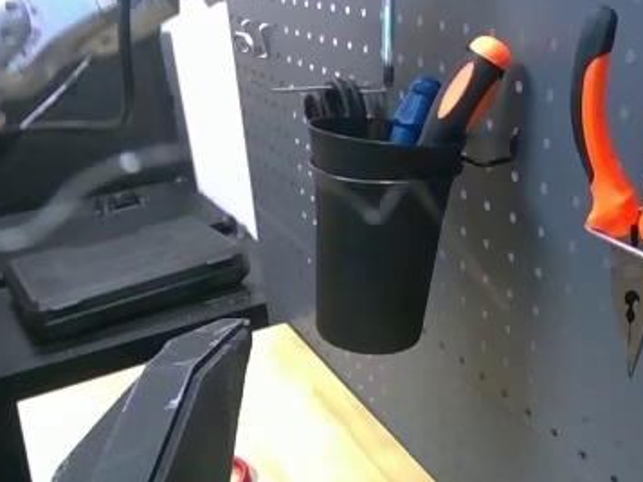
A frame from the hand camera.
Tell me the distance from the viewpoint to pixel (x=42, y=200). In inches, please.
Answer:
Pixel (x=42, y=200) has a depth from the camera of 65.9 in.
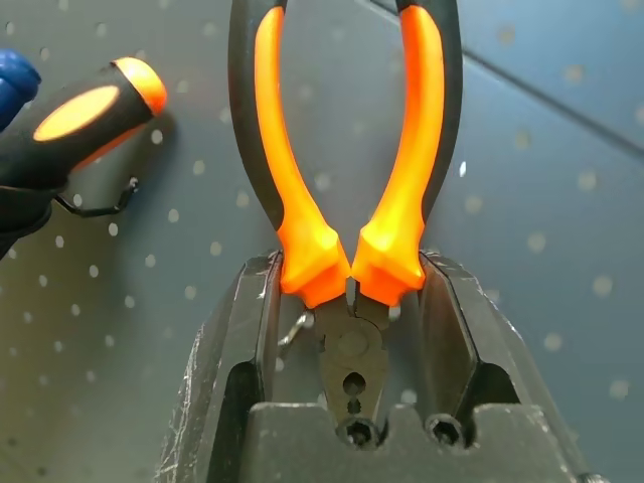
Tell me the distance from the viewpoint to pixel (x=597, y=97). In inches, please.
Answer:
Pixel (x=597, y=97) has a depth from the camera of 5.0 in.
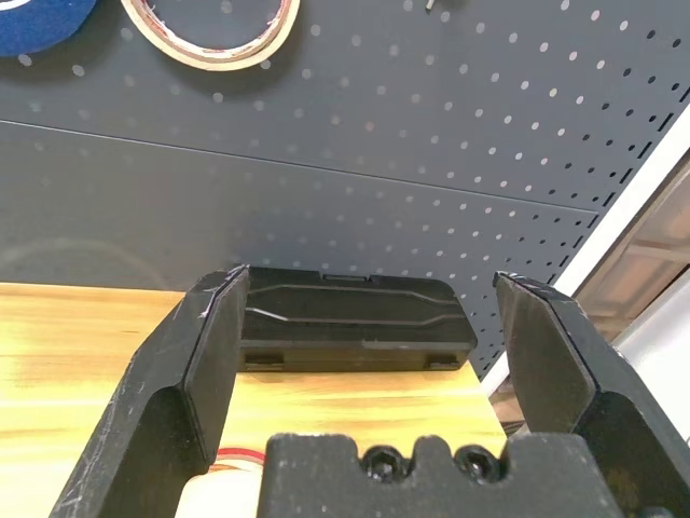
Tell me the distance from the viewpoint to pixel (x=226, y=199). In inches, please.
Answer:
Pixel (x=226, y=199) has a depth from the camera of 11.9 in.
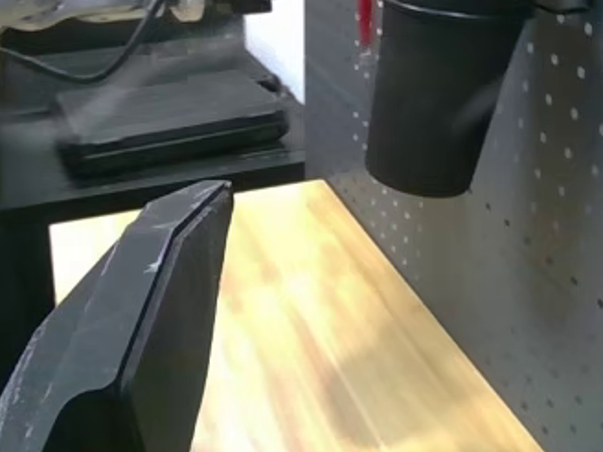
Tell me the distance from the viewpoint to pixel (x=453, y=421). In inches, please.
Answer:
Pixel (x=453, y=421) has a depth from the camera of 20.0 in.
